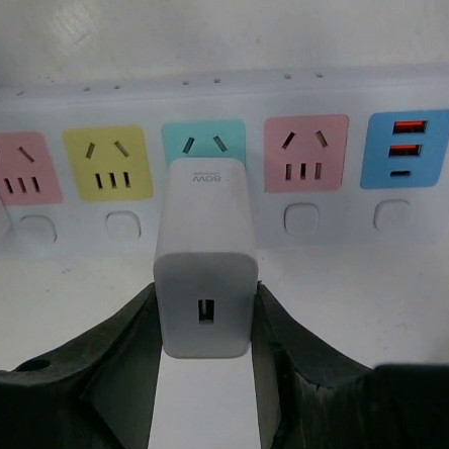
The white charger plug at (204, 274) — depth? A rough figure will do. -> Approx. 5 in.
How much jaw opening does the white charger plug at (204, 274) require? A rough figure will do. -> Approx. 1 in.
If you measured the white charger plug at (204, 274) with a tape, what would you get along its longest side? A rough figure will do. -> Approx. 3 in.
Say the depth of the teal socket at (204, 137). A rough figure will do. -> Approx. 6 in.
